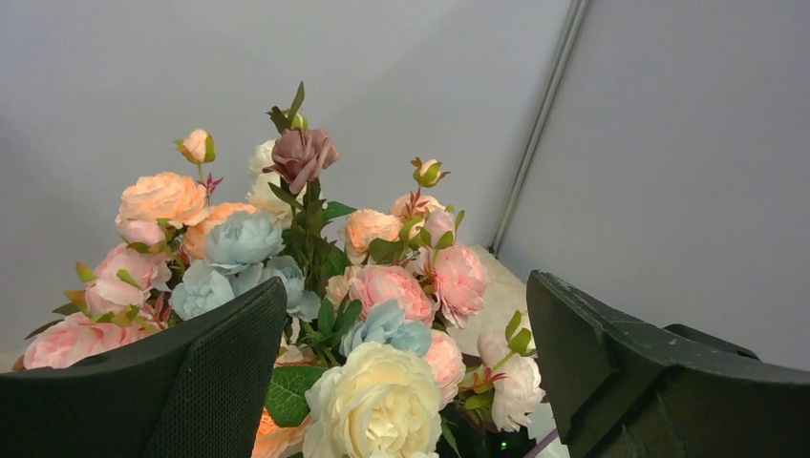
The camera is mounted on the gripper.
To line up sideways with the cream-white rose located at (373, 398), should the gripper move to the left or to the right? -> left
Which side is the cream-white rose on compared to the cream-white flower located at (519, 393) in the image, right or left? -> left
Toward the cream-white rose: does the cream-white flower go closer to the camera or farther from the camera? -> closer
